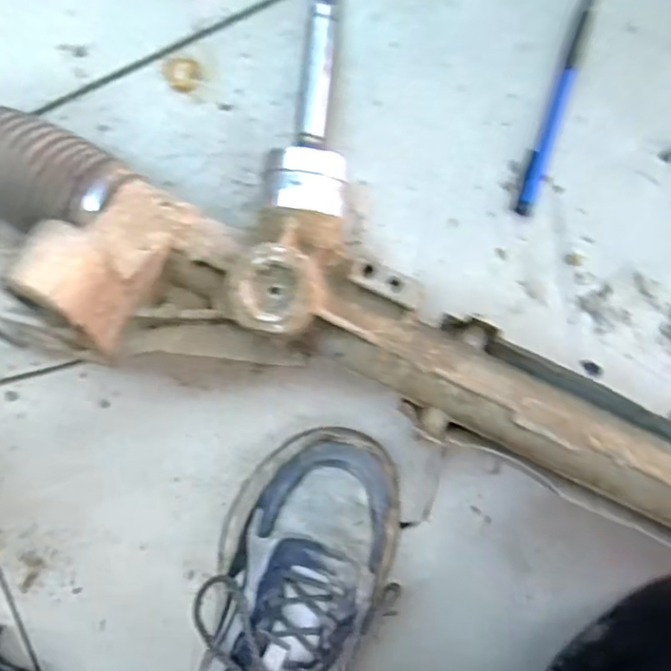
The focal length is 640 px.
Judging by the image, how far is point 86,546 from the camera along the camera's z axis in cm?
47.7

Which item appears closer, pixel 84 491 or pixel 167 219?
pixel 167 219

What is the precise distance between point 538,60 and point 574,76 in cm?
2.4

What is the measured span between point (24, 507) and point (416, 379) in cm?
32.5

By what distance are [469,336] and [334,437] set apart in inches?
4.39

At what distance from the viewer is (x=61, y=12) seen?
43.6cm

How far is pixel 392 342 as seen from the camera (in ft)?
1.16

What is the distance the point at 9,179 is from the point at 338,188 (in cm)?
18.8

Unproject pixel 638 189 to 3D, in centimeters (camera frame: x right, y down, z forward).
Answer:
(18.4, -8.9, 39.1)

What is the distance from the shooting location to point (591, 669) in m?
0.34

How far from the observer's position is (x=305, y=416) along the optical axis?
442 mm

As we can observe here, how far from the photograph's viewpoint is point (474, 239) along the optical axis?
1.349 feet

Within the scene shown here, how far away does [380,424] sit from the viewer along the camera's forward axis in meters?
0.44

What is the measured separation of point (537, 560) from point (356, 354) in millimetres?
196

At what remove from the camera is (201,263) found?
1.168ft

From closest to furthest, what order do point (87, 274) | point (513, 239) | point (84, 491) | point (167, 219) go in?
point (87, 274) → point (167, 219) → point (513, 239) → point (84, 491)

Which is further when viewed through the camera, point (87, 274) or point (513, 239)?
point (513, 239)

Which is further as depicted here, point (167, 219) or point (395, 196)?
point (395, 196)

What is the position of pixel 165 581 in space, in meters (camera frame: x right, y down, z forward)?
(-0.124, 0.180, 0.467)

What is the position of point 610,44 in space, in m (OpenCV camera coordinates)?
(0.161, -0.171, 0.377)

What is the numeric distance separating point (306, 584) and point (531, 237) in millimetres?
257

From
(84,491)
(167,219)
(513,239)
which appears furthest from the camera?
(84,491)

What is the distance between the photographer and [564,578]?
423mm
